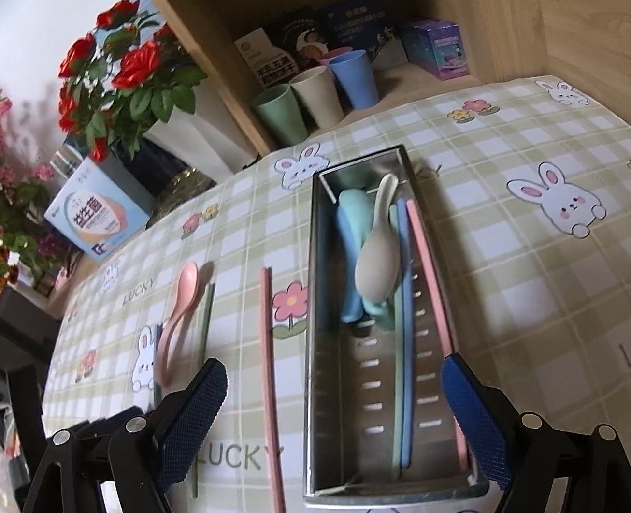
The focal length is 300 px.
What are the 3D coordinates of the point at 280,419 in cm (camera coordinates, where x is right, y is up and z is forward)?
(-2.8, -12.1, 19.9)

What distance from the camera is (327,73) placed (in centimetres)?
44.3

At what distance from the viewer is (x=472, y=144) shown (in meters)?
0.293

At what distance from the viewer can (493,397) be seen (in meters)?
0.074

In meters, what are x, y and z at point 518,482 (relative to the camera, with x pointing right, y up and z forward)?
(0.046, -0.050, 0.041)

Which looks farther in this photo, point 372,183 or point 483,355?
point 372,183

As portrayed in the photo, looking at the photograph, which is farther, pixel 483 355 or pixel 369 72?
pixel 369 72

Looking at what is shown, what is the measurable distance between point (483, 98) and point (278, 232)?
0.355m

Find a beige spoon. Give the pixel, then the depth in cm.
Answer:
(377,258), 20.9 cm

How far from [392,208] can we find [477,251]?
89mm

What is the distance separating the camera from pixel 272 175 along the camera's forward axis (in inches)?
16.86

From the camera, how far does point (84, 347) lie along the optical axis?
0.423 metres

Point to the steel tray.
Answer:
(312,350)

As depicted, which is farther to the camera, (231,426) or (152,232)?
(152,232)

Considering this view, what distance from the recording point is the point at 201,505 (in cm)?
17.3

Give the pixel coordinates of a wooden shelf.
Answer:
(481,11)

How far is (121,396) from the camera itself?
295mm

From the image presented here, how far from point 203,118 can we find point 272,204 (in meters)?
0.210

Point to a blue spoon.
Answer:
(351, 253)

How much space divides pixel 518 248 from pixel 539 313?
0.058 meters

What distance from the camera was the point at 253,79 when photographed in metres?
0.533
